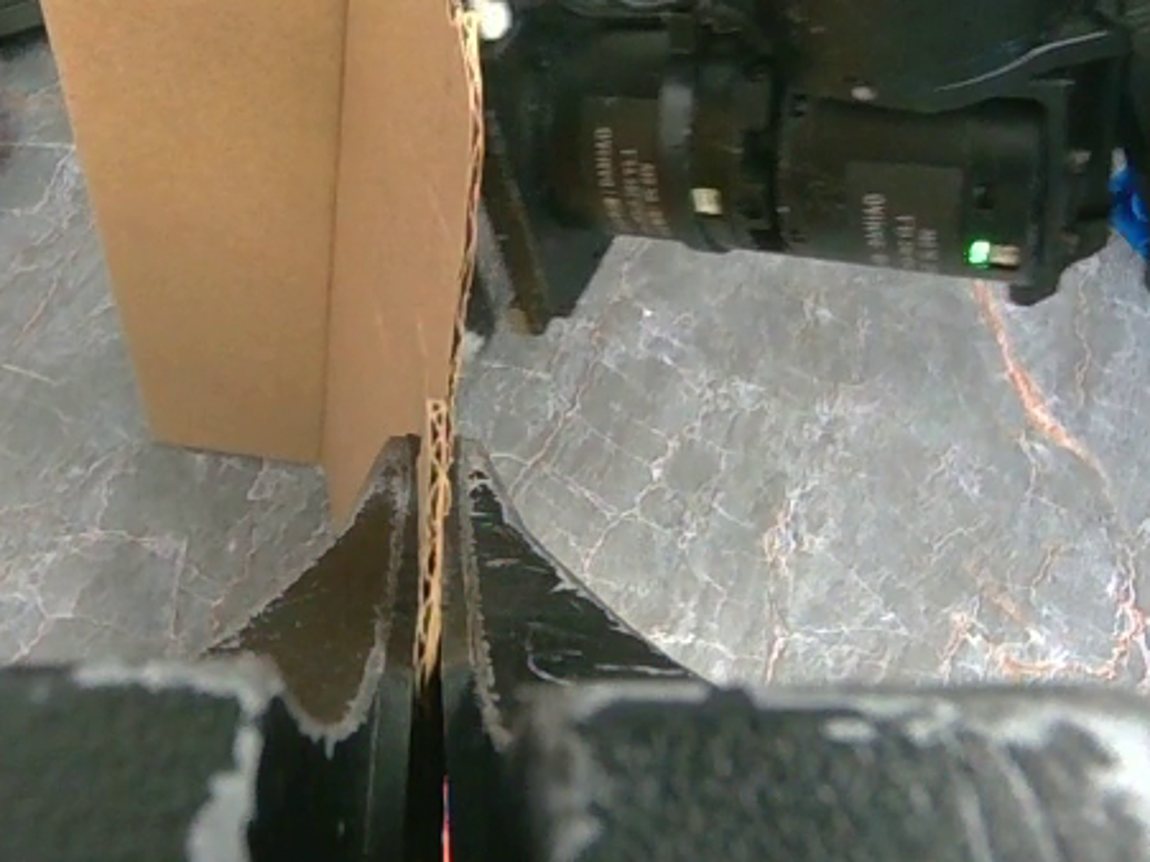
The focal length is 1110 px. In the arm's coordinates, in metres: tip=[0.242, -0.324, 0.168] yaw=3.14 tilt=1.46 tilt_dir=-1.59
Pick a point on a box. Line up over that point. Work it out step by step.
Box: pixel (263, 42)
Spot straight below the gripper: (370, 734)
Gap right in the picture ~ -0.029 m
Gap up in the picture ~ 0.075 m
Picture right, in the arm's axes = (cos(yaw), sin(yaw)) = (cos(3.14), sin(3.14)) = (-1.000, 0.002)
Picture up, in the arm's axes = (-sin(yaw), cos(yaw)) = (-0.002, -1.000)
Move = gap right * picture right + gap up * picture up = -0.029 * (-1.000, 0.002) + 0.075 * (-0.002, -1.000) = (0.029, -0.075) m
New position = tip + move = (0.242, -0.324) + (0.029, -0.075) = (0.271, -0.399) m
Length of the move = sqrt(0.029**2 + (-0.075)**2) = 0.080 m
Lined up already (within 0.02 m)? 0.080 >= 0.02, so no
